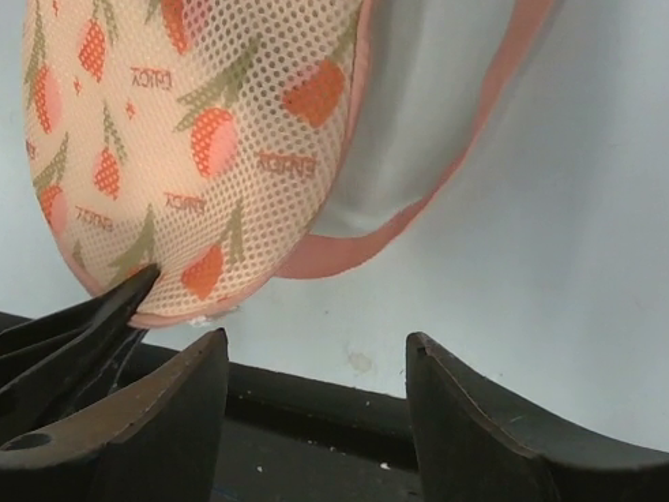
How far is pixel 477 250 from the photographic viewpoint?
20.5 cm

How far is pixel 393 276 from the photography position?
22.7 centimetres

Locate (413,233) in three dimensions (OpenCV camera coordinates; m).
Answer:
(0.032, -0.007, 0.216)

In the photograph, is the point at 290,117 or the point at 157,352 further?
the point at 157,352

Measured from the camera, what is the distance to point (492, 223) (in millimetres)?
199

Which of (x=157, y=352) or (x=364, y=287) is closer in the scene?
(x=364, y=287)

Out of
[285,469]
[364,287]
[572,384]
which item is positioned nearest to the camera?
[572,384]

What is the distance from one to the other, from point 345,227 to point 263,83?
7.0 cm

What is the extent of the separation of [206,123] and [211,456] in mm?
121

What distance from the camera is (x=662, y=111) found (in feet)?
0.54

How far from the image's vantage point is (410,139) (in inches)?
8.06

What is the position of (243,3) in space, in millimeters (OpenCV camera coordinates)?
(-29, -79, 173)

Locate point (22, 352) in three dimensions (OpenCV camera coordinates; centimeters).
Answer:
(-11.2, 3.6, 18.6)

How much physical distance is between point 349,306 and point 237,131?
0.09 metres

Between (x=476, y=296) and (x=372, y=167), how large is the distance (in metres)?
0.07

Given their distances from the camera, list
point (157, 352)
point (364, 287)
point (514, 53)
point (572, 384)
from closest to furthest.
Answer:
point (514, 53) < point (572, 384) < point (364, 287) < point (157, 352)

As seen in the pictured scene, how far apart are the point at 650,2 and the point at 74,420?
182 mm

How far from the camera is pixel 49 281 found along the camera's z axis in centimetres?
36.1

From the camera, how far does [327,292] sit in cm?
24.6

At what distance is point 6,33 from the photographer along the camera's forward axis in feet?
0.98

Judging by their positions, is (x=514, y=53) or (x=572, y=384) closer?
(x=514, y=53)

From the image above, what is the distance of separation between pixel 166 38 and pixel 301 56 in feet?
0.17

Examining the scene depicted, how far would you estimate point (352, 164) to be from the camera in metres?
0.22
